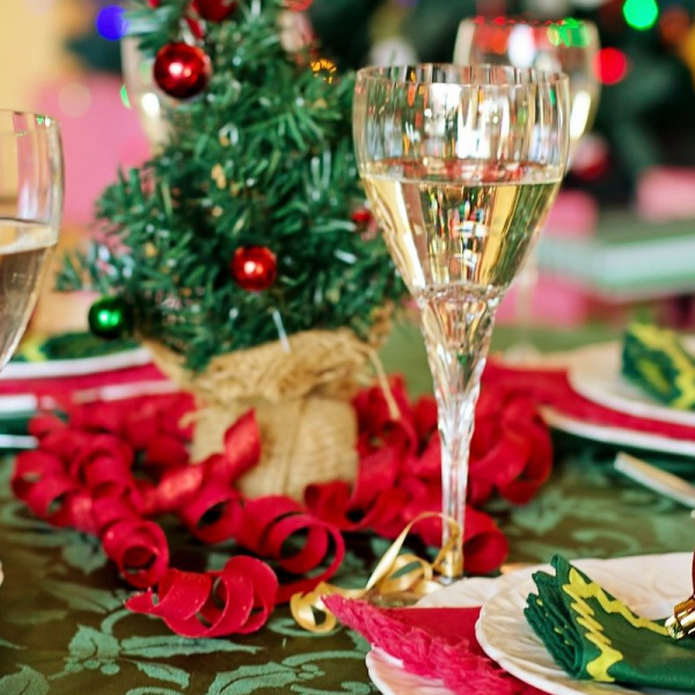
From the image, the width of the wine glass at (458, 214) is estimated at 66mm.
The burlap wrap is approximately 91mm in width.
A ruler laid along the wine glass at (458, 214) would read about 196mm.
